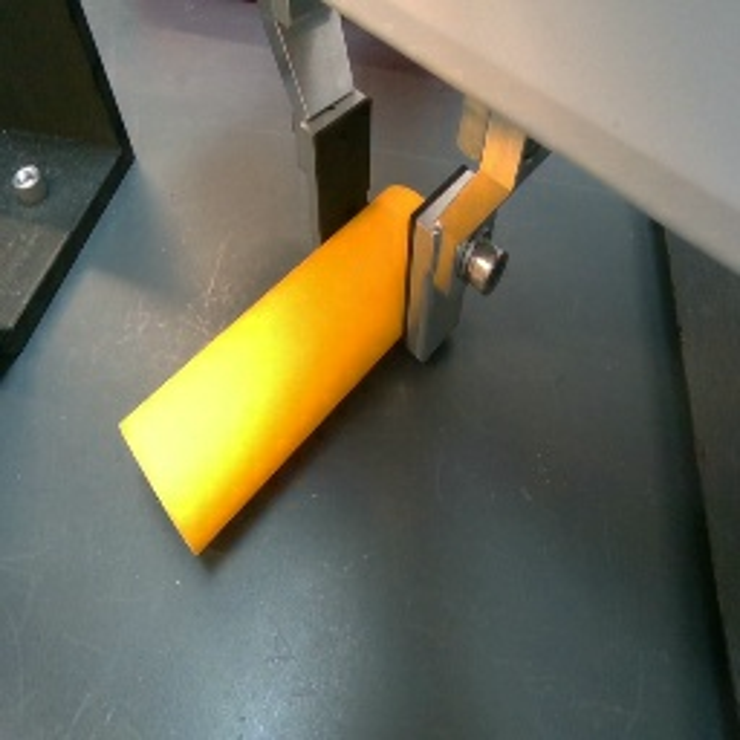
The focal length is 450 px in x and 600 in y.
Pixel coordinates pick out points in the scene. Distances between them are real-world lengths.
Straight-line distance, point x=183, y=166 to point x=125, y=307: 58 millimetres.
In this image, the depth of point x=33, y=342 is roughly 147 millimetres.
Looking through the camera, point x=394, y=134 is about 195 millimetres away.
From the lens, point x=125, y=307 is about 153 millimetres away.
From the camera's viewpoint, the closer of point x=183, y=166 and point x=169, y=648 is point x=169, y=648.
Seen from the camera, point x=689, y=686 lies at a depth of 105 millimetres.
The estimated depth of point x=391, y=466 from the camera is 129 millimetres.
